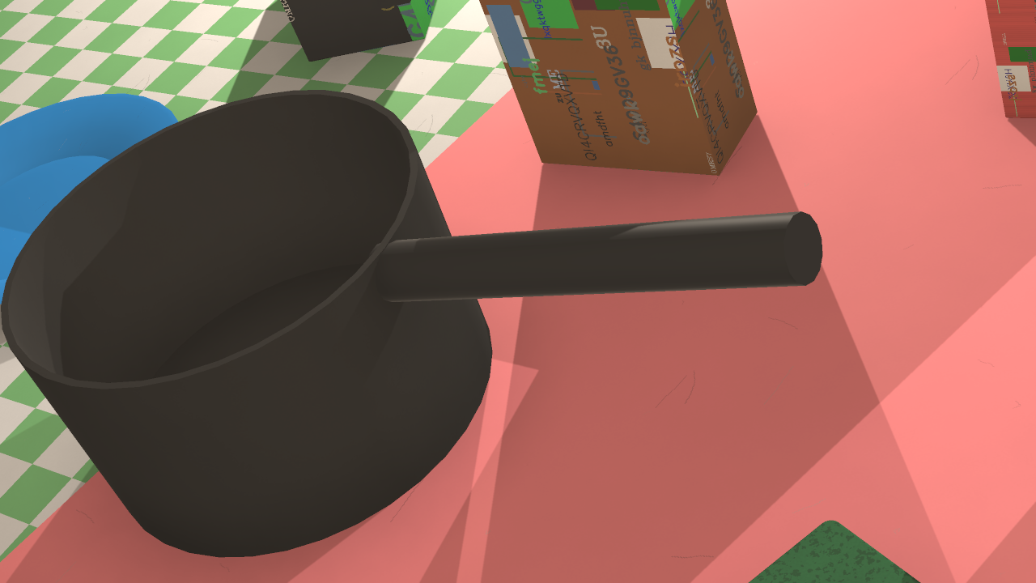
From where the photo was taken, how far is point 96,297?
0.737 meters

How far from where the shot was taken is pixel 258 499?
648 millimetres

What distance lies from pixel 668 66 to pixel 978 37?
14.8cm

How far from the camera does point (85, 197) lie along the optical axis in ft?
2.384

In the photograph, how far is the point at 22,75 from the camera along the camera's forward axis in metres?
1.034

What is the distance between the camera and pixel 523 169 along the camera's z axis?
0.803m

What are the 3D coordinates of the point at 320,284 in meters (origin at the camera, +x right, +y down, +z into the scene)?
(-0.087, -0.003, 0.780)

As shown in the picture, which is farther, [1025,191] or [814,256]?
[1025,191]

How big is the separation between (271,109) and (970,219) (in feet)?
0.936

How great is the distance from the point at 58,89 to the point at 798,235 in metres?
0.602

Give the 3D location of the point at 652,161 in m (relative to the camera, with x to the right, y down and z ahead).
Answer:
(0.058, -0.056, 0.767)

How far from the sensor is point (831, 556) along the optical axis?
1.769ft

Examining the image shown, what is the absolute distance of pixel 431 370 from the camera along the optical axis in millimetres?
661

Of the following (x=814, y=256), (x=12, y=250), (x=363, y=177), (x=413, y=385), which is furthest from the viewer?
(x=12, y=250)

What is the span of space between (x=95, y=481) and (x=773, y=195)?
0.304 metres

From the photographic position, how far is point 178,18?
102.6cm

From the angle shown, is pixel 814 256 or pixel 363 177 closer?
pixel 814 256

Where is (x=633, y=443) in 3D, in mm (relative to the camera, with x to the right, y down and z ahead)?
(42, 56, 652)

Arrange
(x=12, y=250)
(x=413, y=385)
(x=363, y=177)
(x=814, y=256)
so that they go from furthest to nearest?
1. (x=12, y=250)
2. (x=363, y=177)
3. (x=413, y=385)
4. (x=814, y=256)

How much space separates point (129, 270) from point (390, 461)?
0.165 metres

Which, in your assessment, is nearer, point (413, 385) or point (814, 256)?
point (814, 256)

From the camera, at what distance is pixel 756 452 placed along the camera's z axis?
0.629 meters

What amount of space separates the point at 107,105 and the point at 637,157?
1.062 feet
